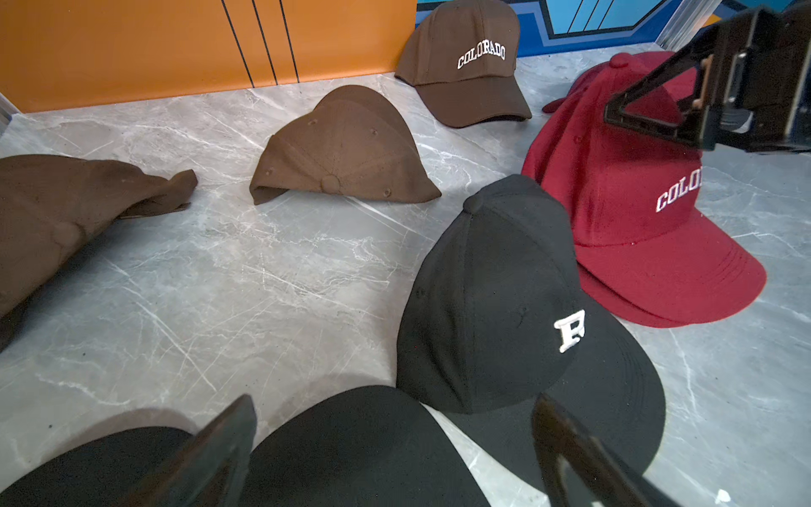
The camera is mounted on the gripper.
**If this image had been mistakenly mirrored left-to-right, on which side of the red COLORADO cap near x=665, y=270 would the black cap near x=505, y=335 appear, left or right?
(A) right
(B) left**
A

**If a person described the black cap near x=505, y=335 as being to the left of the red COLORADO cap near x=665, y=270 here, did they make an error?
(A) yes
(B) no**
B

